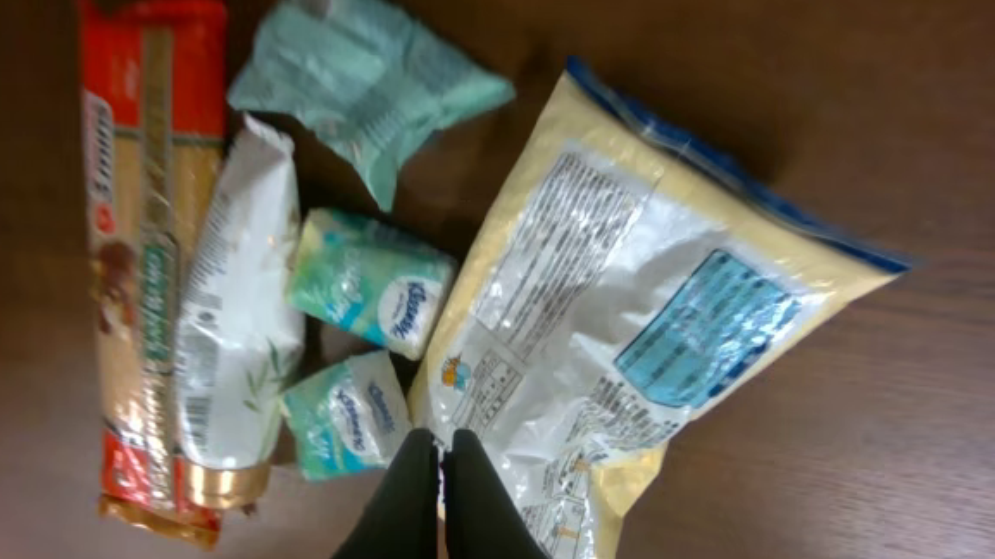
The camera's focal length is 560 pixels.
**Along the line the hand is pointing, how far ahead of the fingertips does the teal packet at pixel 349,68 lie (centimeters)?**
18.6 centimetres

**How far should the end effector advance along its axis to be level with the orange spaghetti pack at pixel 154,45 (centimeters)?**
22.1 centimetres

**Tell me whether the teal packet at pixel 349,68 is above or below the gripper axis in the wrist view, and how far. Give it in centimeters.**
up 4.3 centimetres

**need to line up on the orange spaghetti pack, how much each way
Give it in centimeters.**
left 14.3 centimetres / up 5.0 centimetres

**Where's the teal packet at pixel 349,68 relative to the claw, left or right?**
left

